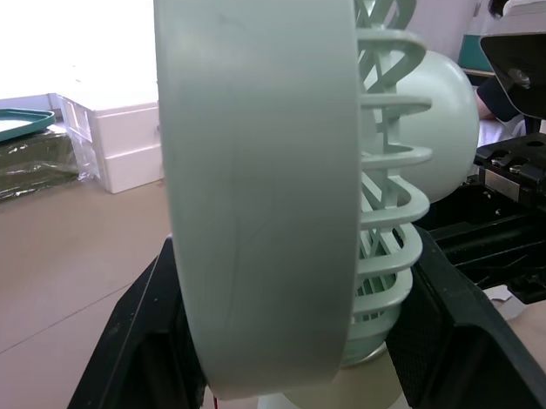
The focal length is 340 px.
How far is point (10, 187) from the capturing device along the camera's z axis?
37.3 centimetres

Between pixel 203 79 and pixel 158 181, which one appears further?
pixel 158 181

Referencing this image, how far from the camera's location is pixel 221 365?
6.2 cm

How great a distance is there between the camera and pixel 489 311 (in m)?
0.061

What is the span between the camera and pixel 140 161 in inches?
16.49

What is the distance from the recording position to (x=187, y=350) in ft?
0.208

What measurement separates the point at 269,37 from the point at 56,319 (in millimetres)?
274

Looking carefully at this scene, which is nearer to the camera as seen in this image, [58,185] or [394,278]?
[394,278]

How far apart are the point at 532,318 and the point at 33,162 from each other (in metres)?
0.503

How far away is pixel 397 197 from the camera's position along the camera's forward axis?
0.068 metres

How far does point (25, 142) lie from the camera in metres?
0.380

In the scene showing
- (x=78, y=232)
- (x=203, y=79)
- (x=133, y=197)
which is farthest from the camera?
(x=133, y=197)

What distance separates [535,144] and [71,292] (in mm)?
310

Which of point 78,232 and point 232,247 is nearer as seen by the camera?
point 232,247

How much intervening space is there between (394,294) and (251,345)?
0.091ft

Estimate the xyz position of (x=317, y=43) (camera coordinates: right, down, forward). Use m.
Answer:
(0.007, -0.026, 0.054)

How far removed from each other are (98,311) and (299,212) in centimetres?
25.7

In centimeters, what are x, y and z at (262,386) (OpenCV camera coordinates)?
(-0.2, 3.6, 6.8)

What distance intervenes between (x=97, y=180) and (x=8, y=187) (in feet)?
0.295

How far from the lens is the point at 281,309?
0.187 feet

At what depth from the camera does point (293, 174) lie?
54 millimetres

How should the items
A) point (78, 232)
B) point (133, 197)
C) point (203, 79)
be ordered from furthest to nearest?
1. point (133, 197)
2. point (78, 232)
3. point (203, 79)

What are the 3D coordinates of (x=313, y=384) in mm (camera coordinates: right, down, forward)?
(8, 36, 69)
